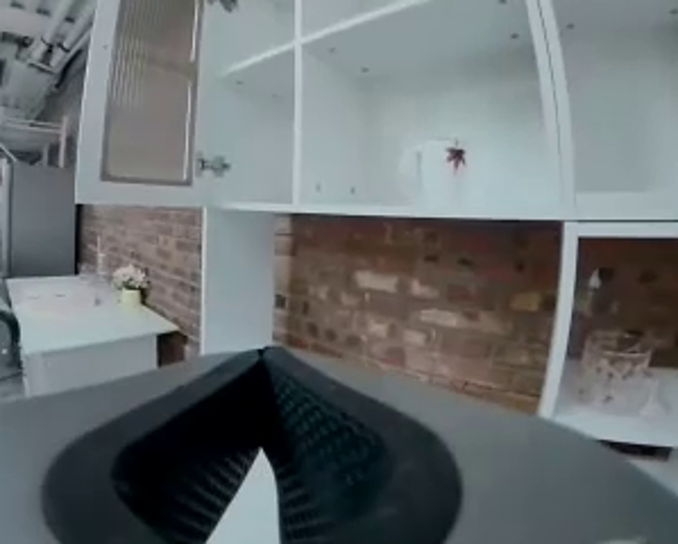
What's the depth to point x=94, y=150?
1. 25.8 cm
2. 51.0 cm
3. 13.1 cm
2.
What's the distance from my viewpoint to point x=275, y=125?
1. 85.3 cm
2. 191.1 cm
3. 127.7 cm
1.
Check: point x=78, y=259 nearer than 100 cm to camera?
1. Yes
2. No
2.
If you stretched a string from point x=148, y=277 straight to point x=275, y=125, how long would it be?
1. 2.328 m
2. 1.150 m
2.
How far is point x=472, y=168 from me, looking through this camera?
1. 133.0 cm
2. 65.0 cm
2.
